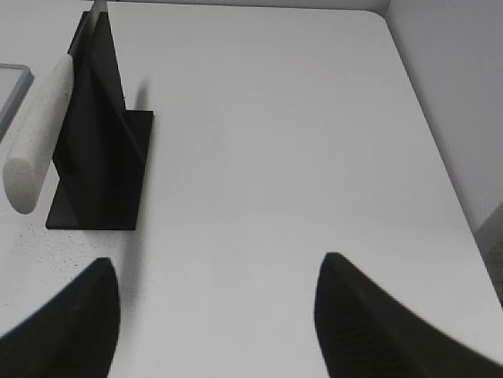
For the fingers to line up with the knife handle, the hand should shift 103 mm to the left.
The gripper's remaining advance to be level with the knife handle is 139 mm.
